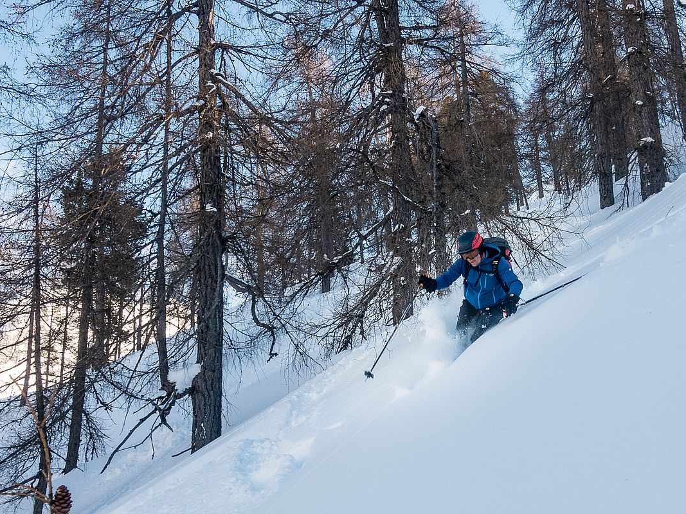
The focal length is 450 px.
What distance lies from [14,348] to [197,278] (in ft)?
19.2

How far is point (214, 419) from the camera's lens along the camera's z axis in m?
7.89

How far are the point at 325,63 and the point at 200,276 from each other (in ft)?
16.3

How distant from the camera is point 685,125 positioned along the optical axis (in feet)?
47.7

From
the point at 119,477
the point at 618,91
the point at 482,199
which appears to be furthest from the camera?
the point at 618,91

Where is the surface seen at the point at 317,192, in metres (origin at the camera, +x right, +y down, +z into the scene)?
(-0.42, -1.07, 7.53)

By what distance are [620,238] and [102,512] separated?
7.86 metres

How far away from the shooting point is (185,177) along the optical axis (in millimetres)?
8003

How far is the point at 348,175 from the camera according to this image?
7.74 meters

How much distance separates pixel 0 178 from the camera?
8.37m

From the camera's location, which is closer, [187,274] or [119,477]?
[187,274]

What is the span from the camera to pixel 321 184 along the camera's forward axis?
7388mm

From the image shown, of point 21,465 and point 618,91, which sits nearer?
point 21,465

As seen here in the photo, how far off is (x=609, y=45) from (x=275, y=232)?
11.9m

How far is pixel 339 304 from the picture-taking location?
913 centimetres

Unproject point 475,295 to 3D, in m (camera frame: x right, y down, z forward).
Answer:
(1.74, 0.50, 5.88)

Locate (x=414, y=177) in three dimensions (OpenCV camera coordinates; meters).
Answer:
(1.25, -1.40, 7.90)

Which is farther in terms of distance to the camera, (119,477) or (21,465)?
(119,477)

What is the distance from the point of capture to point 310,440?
4546mm

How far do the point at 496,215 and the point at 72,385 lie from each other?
25.2 feet

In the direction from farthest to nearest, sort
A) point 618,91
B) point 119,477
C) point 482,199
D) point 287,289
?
point 618,91 > point 119,477 > point 287,289 > point 482,199

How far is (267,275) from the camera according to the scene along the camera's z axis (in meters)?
8.33

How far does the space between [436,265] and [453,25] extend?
15.2 ft
